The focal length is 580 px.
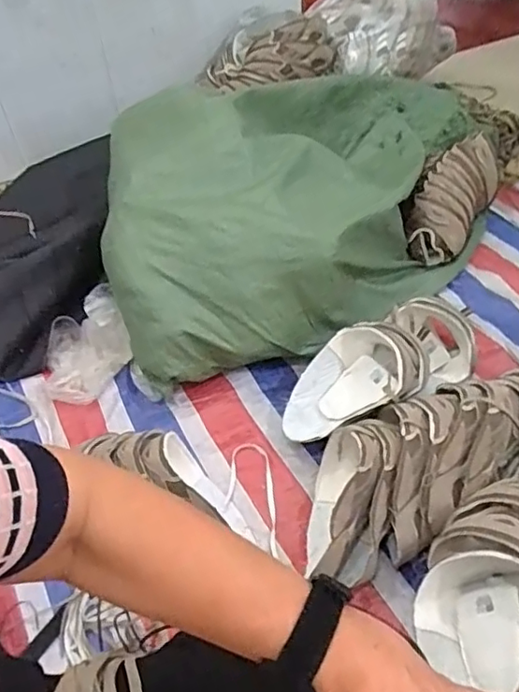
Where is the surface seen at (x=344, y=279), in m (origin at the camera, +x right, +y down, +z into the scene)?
(0.152, -0.120, 1.047)

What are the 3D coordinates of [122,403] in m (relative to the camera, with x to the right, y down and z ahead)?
(-0.256, 0.107, 1.082)

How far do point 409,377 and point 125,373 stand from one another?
535 millimetres

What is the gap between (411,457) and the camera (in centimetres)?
83.4

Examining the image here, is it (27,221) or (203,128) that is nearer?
(203,128)

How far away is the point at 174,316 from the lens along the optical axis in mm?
1016

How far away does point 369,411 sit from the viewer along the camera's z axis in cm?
91.8

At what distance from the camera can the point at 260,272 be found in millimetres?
992

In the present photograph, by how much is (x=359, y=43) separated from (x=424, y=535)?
3.876 ft

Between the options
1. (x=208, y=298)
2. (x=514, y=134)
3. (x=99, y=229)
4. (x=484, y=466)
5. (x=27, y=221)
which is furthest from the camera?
(x=514, y=134)

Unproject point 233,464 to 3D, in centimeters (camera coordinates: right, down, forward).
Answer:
(-4.4, 20.0, 98.9)

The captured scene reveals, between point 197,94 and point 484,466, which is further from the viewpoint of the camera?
point 197,94

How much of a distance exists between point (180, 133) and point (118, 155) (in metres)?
0.13

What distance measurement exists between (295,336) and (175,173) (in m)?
0.37

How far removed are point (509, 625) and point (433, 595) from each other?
9.3cm

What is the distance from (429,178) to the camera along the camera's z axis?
1242 millimetres

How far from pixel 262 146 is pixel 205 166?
0.12m

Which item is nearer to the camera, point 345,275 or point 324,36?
point 345,275

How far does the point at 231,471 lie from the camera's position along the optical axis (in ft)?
3.23

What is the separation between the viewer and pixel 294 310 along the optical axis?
1022 millimetres

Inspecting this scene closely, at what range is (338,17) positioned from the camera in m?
1.48

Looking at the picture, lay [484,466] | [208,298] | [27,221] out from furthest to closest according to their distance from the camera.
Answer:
1. [27,221]
2. [208,298]
3. [484,466]

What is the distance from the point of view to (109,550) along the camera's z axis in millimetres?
330
